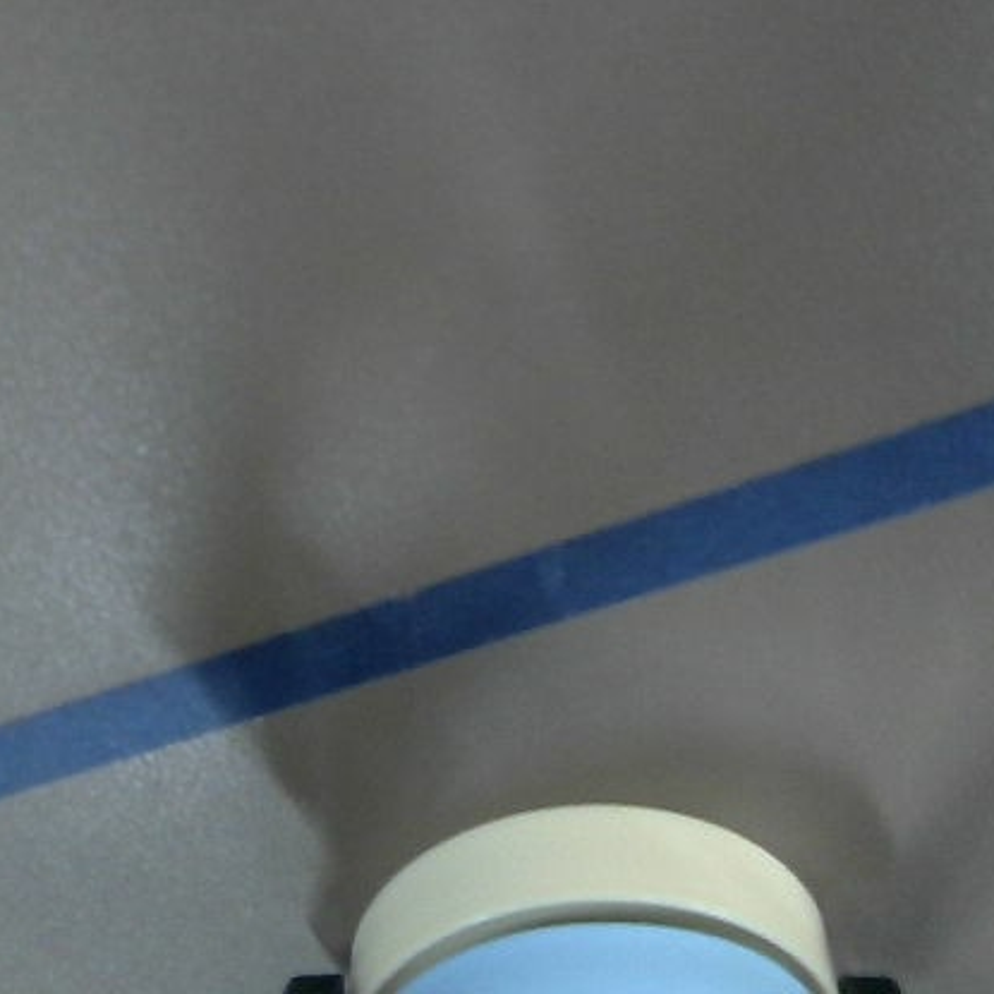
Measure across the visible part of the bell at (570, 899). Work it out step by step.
Real size ≈ 5.7 cm
Opposite edges: (372, 899), (813, 899)
Size in the image = 813 - 372 = 441 px
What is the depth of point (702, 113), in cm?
10.8
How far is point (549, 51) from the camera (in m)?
0.10
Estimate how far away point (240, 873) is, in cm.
15.7
